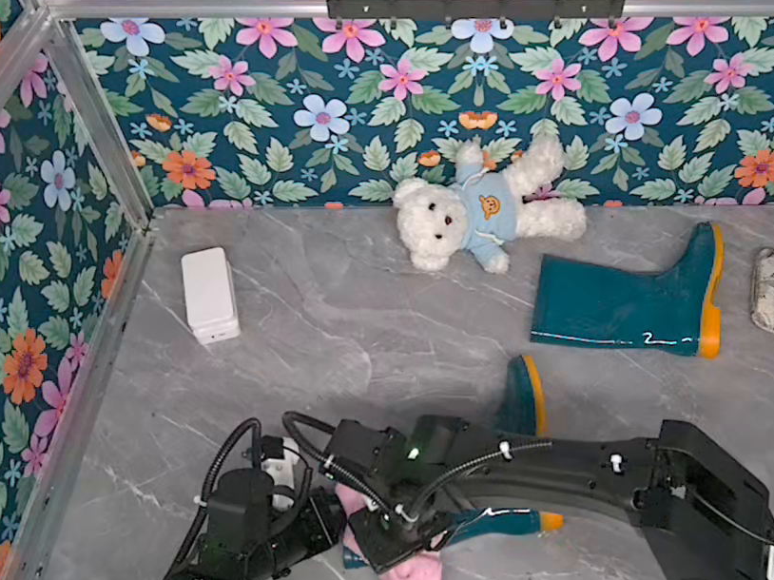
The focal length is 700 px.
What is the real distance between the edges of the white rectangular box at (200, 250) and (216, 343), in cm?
15.9
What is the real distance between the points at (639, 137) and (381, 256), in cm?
47.1
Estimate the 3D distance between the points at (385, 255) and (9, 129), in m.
0.561
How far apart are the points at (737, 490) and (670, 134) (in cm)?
75.5
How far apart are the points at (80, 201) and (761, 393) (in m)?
1.064
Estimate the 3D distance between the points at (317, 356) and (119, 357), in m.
0.297
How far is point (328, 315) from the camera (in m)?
1.093
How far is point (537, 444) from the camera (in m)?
0.558
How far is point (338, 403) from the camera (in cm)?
99.2
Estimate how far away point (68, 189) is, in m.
1.065
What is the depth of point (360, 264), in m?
1.159
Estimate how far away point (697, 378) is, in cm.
101.6
